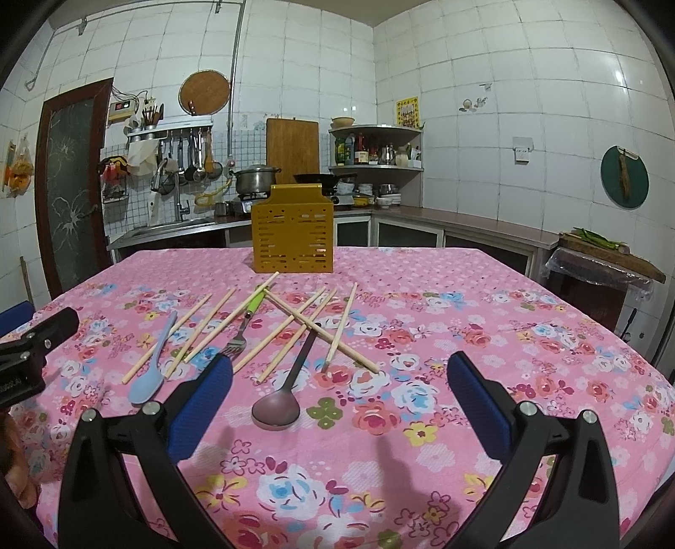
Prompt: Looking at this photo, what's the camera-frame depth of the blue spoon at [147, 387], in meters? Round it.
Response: 0.17 meters

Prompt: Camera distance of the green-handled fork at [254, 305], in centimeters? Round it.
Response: 34 centimeters

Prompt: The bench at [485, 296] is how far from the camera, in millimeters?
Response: 382 millimeters

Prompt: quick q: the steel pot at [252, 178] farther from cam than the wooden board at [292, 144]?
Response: no

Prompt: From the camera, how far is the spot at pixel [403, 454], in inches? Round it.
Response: 6 inches

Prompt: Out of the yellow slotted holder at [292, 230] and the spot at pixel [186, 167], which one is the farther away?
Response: the spot at pixel [186, 167]

